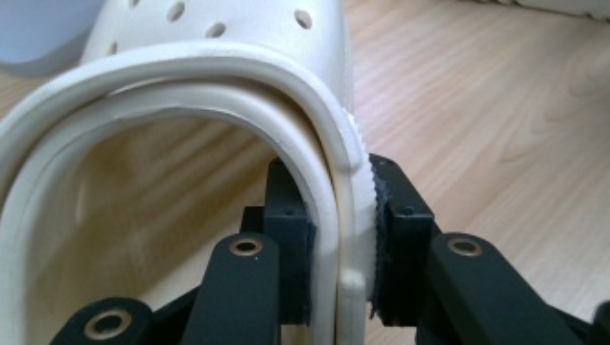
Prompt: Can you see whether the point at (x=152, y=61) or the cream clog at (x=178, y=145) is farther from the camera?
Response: The cream clog at (x=178, y=145).

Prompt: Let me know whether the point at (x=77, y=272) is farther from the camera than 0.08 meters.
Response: Yes.

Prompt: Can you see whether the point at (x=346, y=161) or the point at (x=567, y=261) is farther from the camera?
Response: The point at (x=567, y=261).

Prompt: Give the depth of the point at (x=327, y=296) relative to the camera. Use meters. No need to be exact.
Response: 0.09 meters.

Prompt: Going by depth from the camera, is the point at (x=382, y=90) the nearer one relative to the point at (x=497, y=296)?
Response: No.

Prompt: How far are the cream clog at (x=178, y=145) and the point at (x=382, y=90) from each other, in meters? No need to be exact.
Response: 0.12 meters.

